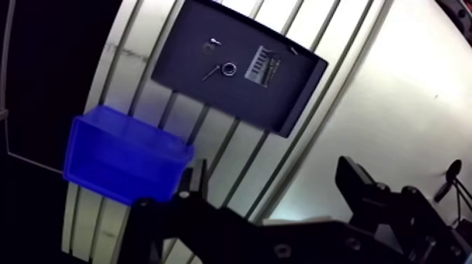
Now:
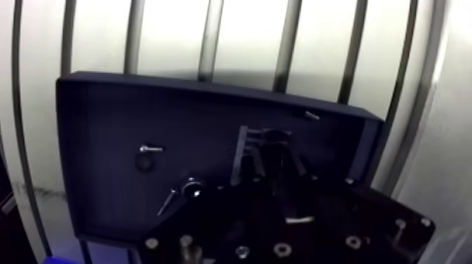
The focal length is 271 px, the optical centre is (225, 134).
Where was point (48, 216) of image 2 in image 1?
[122, 70]
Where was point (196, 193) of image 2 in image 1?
[230, 72]
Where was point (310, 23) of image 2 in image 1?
[305, 11]
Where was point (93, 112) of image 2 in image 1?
[192, 15]
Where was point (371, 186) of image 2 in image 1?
[318, 108]
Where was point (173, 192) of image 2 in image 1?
[217, 67]
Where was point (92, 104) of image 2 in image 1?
[193, 11]
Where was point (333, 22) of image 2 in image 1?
[316, 14]
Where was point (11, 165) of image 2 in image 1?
[115, 30]
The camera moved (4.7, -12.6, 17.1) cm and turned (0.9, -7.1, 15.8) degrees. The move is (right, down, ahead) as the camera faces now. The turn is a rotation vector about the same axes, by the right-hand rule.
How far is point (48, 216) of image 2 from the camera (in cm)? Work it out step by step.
In image 1: (122, 70)
Lens distortion: too large to triangulate
Depth by eye ≈ 20.6 cm
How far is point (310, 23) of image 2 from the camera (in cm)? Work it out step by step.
In image 1: (305, 11)
Lens distortion: too large to triangulate
Depth by eye ≈ 16.0 cm
